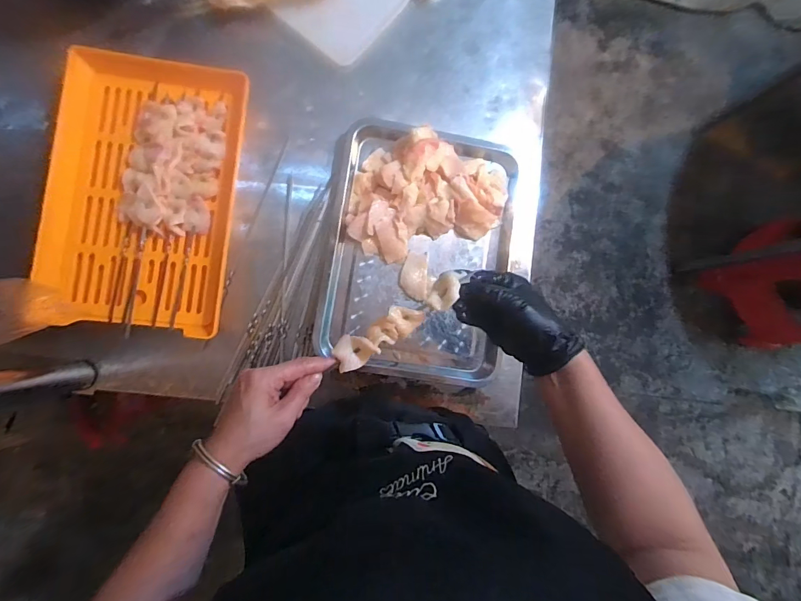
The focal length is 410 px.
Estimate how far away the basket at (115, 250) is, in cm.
52.5
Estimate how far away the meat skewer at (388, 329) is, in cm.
41.6
